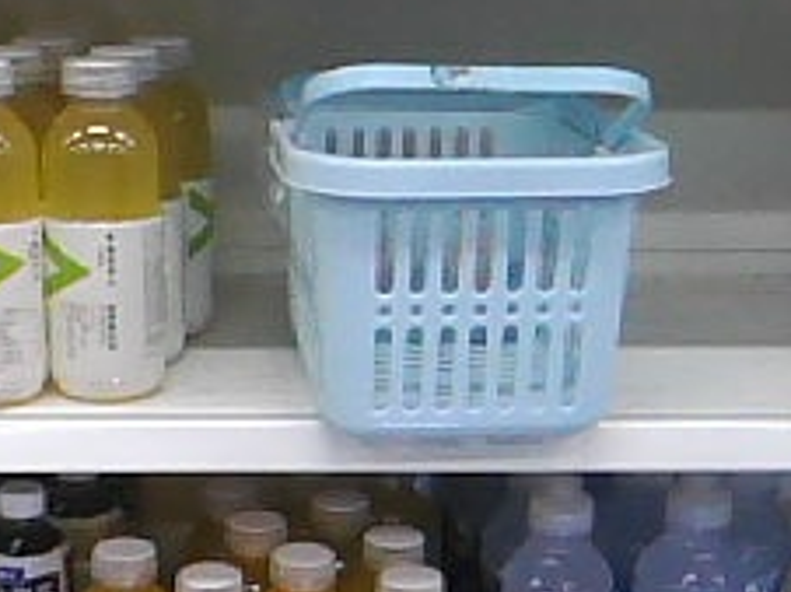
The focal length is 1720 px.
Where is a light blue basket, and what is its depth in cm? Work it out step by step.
Position in the image: (470, 250)
Endpoints: (469, 68), (469, 443)
Span in the image = 443 − 68 = 375 px
Physical span ≈ 19.2 cm
Depth = focal length × physical span / span in the image = 1720 × 19.2 / 375 = 88.1 cm
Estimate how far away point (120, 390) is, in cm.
95.8
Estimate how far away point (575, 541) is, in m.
1.07
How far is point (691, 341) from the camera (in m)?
1.10
